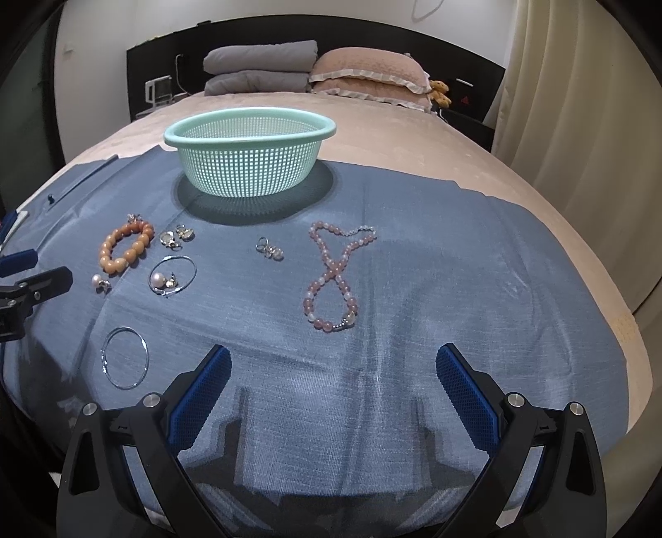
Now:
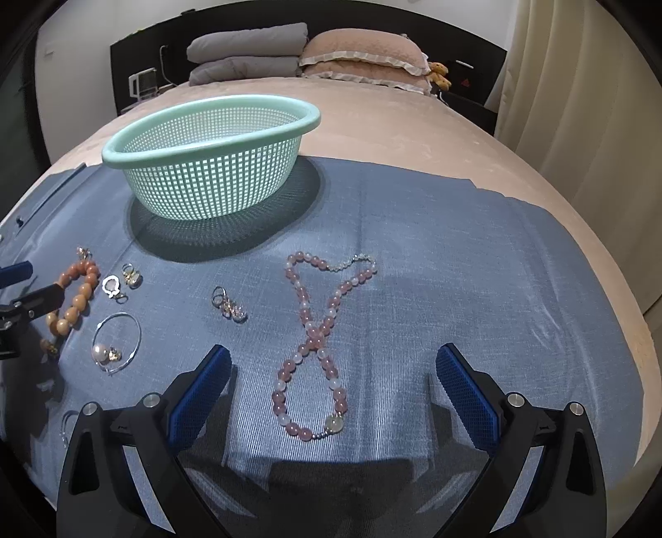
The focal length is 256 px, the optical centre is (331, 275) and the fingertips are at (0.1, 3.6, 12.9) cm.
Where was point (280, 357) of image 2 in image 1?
[309, 281]
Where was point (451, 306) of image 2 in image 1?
[433, 262]
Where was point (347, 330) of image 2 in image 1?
[355, 269]
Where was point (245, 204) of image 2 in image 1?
[275, 188]
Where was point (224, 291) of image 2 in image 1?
[267, 240]
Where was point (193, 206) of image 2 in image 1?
[235, 186]
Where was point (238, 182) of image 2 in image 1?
[271, 171]
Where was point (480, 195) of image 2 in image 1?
[463, 194]
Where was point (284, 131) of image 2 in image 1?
[308, 136]
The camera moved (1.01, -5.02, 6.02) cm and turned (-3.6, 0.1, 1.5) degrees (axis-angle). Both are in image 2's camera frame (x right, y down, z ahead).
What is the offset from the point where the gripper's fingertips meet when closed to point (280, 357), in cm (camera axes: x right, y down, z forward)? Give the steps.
Match in image 1: (309, 281)
Lens distortion: small
With the camera's turn undone = (309, 281) rotated by (3.6, -0.1, -1.5) degrees = (308, 265)
Disparity in y = 265 - 357 = -92 px
Pixels from centre = 265 - 275 = -10 px
Depth = (focal length × move down - pixels from centre × move ahead) / disparity = (256 × (-5.02) - (-10) × 6.02) / (-92) = (-1285.12 - (-60.2)) / (-92) = -1224.92 / (-92) = 13.3 cm
Right of the camera ≈ -2.8 cm
Down from the camera ≈ 4.5 cm
Offset = (right, down, depth) - fingertips = (-2.8, 4.5, 13.3) - (0.1, 3.6, 12.9) = (-2.9, 0.9, 0.4) cm
Is that point where the fingertips would close? maybe
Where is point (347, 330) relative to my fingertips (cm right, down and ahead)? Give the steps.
Match in image 1: (355, 269)
Lens distortion: small
With the camera's turn undone = (355, 269) rotated by (3.6, -0.1, -1.5) degrees = (354, 252)
Disparity in y = 252 - 330 = -78 px
Pixels from centre = 252 - 275 = -23 px
Depth = (focal length × move down - pixels from centre × move ahead) / disparity = (256 × (-5.02) - (-23) × 6.02) / (-78) = (-1285.12 - (-138.46)) / (-78) = -1146.66 / (-78) = 14.7 cm
Right of the camera = (x - centre x) × depth / focal length = (347 - 331) × 14.7 / 256 = 0.9 cm
Down from the camera = (y - centre y) × depth / focal length = (330 - 275) × 14.7 / 256 = 3.2 cm
Offset = (right, down, depth) - fingertips = (0.9, 3.2, 14.7) - (0.1, 3.6, 12.9) = (0.8, -0.4, 1.8) cm
Is that point where the fingertips would close? no
